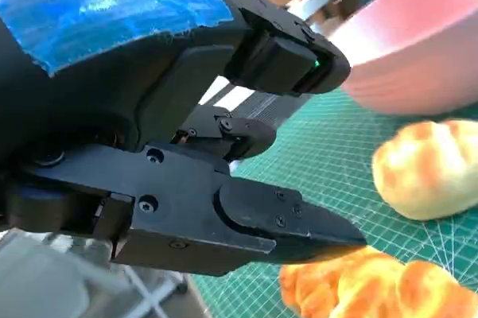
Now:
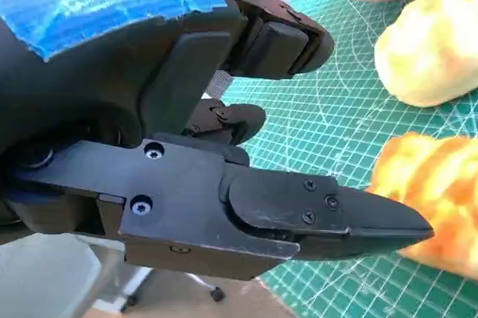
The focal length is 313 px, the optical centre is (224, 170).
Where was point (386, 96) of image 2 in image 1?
[381, 201]
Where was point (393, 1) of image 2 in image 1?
[402, 116]
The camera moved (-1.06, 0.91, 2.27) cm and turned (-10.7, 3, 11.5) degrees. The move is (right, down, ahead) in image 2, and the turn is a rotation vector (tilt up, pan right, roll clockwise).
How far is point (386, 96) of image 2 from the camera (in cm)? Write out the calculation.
Match in image 1: (381, 201)
Lens distortion: small
With the camera's turn undone = (381, 201) rotated by (10.7, -3, -11.5) degrees = (359, 113)
Disparity in x = 359 - 386 = -27 px
Pixels from centre = 359 - 224 = 135 px
Depth = (focal length * move right - pixels from centre * move ahead) / disparity = (313 * (-1.06) - 135 * 2.27) / (-27) = (-331.78 - 306.45) / (-27) = -638.23 / (-27) = 23.6 cm
